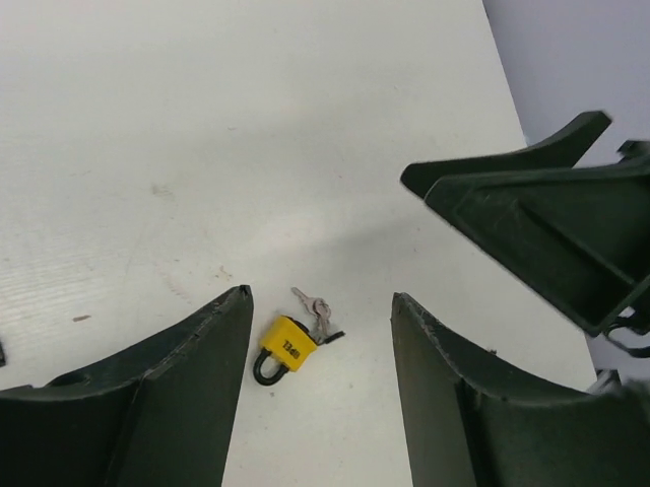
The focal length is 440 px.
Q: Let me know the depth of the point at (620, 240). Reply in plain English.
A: In this image, the depth of the point at (620, 240) is roughly 0.160 m.
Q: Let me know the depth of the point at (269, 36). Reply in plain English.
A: In this image, the depth of the point at (269, 36) is roughly 0.511 m.
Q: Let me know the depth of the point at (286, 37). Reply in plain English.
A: In this image, the depth of the point at (286, 37) is roughly 0.524 m.
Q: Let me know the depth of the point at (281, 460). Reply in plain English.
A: In this image, the depth of the point at (281, 460) is roughly 0.427 m.
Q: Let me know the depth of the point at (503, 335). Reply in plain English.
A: In this image, the depth of the point at (503, 335) is roughly 0.632 m.
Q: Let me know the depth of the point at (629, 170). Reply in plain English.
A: In this image, the depth of the point at (629, 170) is roughly 0.151 m.
